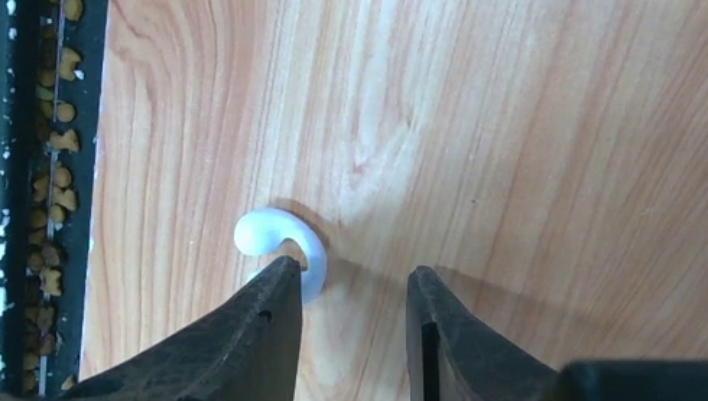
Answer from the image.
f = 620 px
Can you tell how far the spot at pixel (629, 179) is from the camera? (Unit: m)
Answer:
About 0.132 m from the camera.
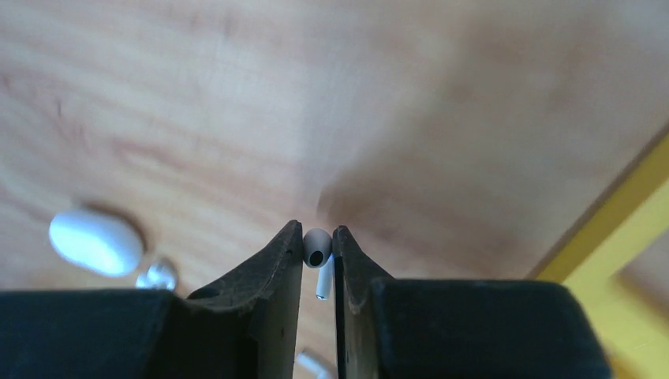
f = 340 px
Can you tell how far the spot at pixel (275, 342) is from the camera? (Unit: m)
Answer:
About 0.075 m from the camera.
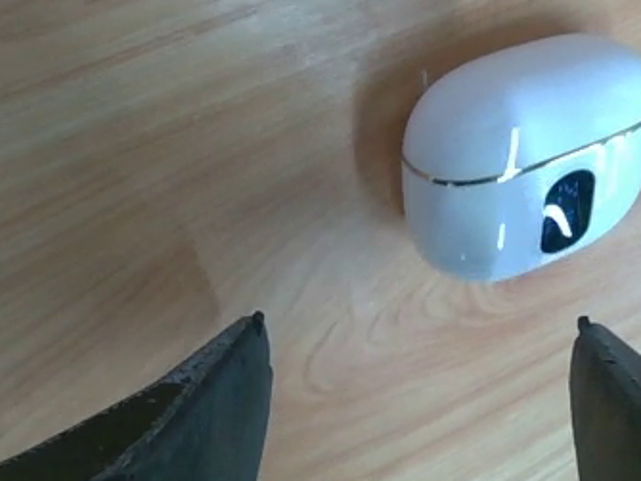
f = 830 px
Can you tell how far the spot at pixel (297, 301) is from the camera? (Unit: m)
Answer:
About 0.168 m from the camera.
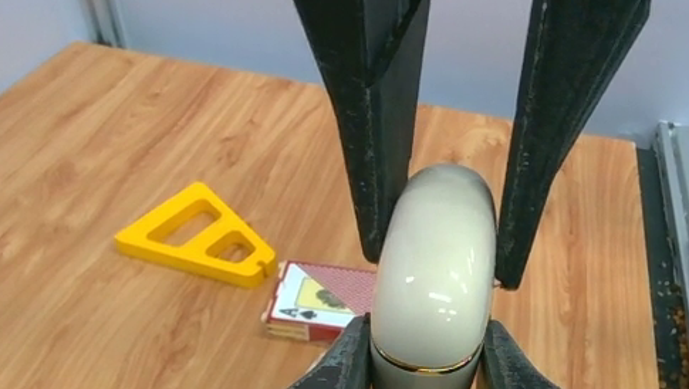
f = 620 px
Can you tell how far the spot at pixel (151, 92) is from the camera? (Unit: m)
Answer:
About 0.756 m from the camera.
